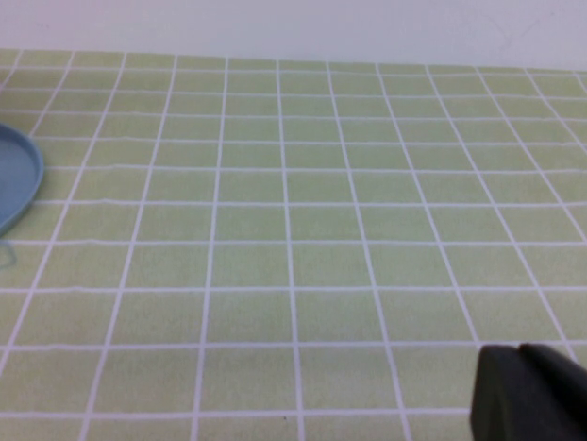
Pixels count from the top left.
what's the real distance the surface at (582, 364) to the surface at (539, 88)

32.3 centimeters

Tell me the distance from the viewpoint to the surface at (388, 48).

56.2 centimeters

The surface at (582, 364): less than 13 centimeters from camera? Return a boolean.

false

